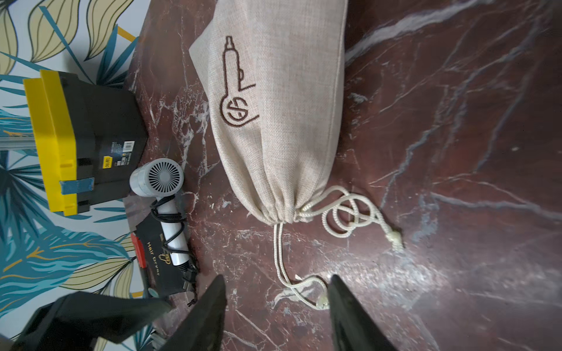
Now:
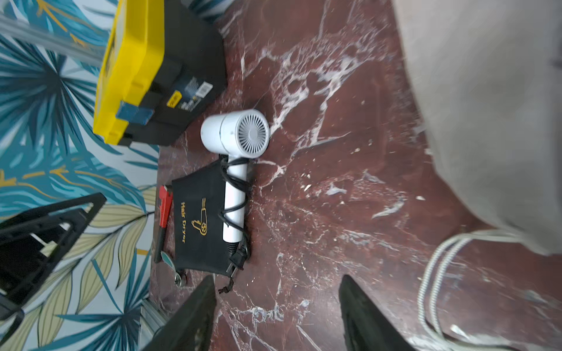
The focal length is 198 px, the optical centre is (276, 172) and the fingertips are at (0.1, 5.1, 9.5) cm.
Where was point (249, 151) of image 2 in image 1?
[166, 191]
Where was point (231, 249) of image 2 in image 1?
[182, 269]
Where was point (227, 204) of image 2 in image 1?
[167, 237]
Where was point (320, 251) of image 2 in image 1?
[231, 250]
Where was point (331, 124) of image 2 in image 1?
[211, 154]
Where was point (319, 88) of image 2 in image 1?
[197, 128]
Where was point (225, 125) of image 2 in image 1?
[139, 178]
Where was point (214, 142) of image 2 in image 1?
[139, 192]
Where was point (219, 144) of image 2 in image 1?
[143, 193]
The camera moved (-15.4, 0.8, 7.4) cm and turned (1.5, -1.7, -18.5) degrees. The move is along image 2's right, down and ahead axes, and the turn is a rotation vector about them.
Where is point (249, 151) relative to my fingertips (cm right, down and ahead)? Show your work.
In image 1: (166, 191)
Lens distortion: small
Without the rotation = (166, 191) rotated by (-1.5, 1.7, 18.5) degrees = (172, 161)
Parallax in x = 172 − 249 = -77 px
Pixels from centre = 172 − 276 = -104 px
Depth = (focal length × move right − pixels from centre × move ahead) / parallax = (198 × (-15.4) − (-104) × 7.4) / (-77) = (-3049.2 − (-769.6)) / (-77) = -2279.6 / (-77) = 29.6 cm
Right of the camera = (x − centre x) × depth / focal length = (249 − 276) × 29.6 / 198 = -4.0 cm
Down from the camera = (y − centre y) × depth / focal length = (151 − 172) × 29.6 / 198 = -3.1 cm
Offset = (right, down, depth) − fingertips = (-4.0, -3.1, 29.6) − (0.1, 5.1, 9.5) = (-4.1, -8.2, 20.1) cm
Between the fingers? no
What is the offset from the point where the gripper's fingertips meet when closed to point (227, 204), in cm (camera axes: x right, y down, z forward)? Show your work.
In image 1: (167, 237)
Lens distortion: small
Without the rotation = (167, 237) rotated by (-1.5, 1.7, 18.5) degrees = (158, 205)
Parallax in x = 158 − 227 = -69 px
Pixels from centre = 158 − 276 = -118 px
Depth = (focal length × move right − pixels from centre × move ahead) / parallax = (198 × (-15.4) − (-118) × 7.4) / (-69) = (-3049.2 − (-873.2)) / (-69) = -2176 / (-69) = 31.5 cm
Right of the camera ≈ -7.7 cm
Down from the camera ≈ 4.8 cm
Offset = (right, down, depth) − fingertips = (-7.7, 4.8, 31.5) − (0.1, 5.1, 9.5) = (-7.8, -0.3, 22.0) cm
Between the fingers? no
